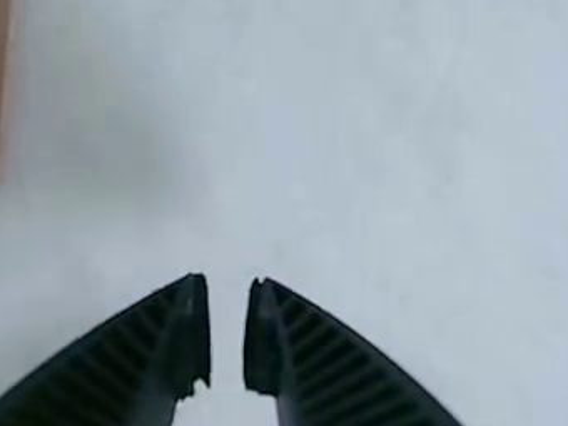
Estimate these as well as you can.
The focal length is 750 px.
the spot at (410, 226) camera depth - 15.7 cm
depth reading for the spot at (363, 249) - 15.7 cm
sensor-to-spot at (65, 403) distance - 9.4 cm
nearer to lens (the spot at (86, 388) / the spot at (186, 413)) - the spot at (86, 388)
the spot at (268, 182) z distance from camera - 15.1 cm
